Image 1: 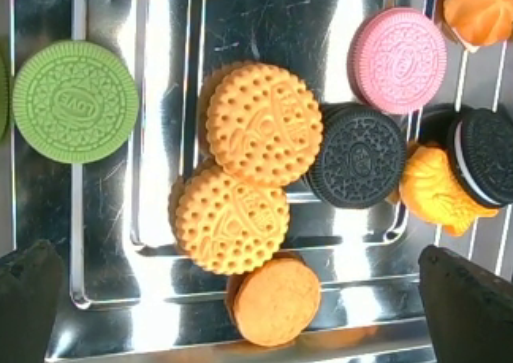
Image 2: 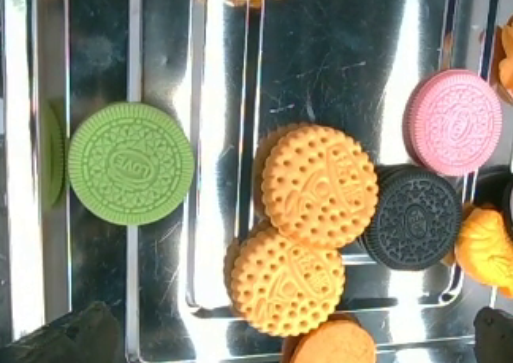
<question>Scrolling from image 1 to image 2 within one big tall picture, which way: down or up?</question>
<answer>Up.</answer>
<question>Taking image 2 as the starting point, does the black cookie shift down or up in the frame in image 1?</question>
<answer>Up.</answer>
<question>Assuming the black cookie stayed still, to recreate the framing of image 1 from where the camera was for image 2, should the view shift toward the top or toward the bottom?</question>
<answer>Toward the bottom.</answer>
